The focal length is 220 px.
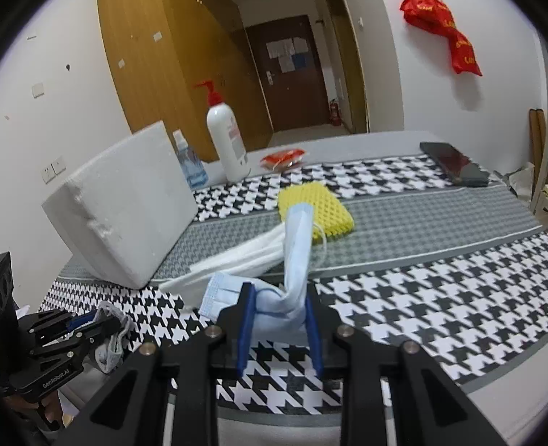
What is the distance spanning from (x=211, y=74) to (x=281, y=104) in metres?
2.171

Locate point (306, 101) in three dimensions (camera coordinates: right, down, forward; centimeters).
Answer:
(54.5, -205.7, 332.8)

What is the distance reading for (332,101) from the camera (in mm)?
3183

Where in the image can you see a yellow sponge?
(315,209)

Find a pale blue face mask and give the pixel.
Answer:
(292, 260)

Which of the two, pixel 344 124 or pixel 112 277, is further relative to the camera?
pixel 344 124

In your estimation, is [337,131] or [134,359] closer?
[134,359]

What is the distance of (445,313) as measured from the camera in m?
0.123

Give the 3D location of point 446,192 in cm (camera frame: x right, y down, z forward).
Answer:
(23.3, -4.4, 23.3)

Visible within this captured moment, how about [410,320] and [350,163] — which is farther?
[350,163]

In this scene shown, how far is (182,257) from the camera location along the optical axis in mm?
265

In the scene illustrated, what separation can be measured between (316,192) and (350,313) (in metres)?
0.160

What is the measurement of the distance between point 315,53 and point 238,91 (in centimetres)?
177.9

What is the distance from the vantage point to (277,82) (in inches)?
124.92

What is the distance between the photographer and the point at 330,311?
0.295ft

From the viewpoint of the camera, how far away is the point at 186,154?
41.8cm

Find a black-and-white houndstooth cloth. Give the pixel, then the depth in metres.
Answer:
(440,304), 0.130 metres

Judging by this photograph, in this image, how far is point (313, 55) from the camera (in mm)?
2805

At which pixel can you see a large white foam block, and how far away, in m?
(122, 209), 0.208 m

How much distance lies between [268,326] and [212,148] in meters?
1.557

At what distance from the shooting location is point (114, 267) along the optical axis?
8.32 inches
